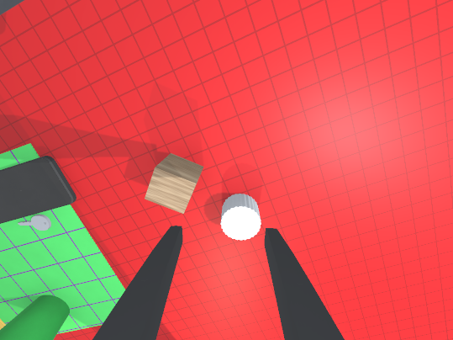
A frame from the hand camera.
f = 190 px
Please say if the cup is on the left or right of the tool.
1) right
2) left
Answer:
2
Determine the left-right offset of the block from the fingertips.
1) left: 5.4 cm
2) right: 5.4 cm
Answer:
1
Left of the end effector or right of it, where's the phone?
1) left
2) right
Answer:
1
